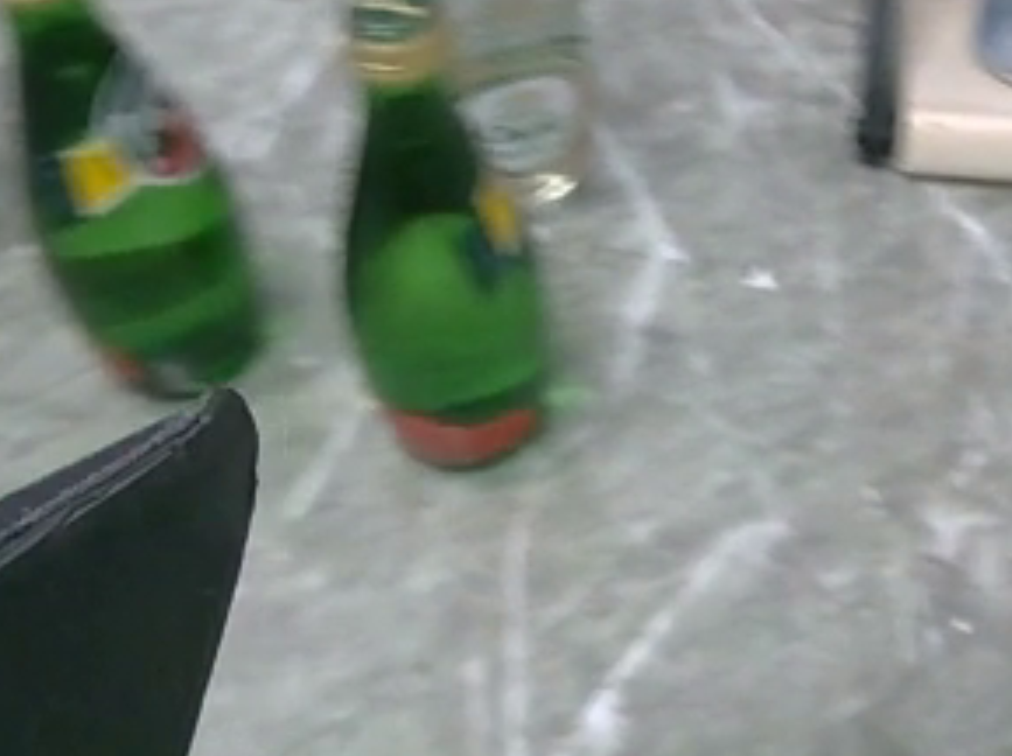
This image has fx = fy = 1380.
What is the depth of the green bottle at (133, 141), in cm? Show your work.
Actual size: about 5.3 cm
Edges: (25, 178), (195, 121)
Size in pixels = sqrt((195 - 25)^2 + (178 - 121)^2) = 179 px
Depth = focal length * actual size / size in pixels = 1380 * 5.3 / 179 = 40.9 cm
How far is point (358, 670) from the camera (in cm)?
43.9
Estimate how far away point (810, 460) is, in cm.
49.2
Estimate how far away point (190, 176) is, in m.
0.439
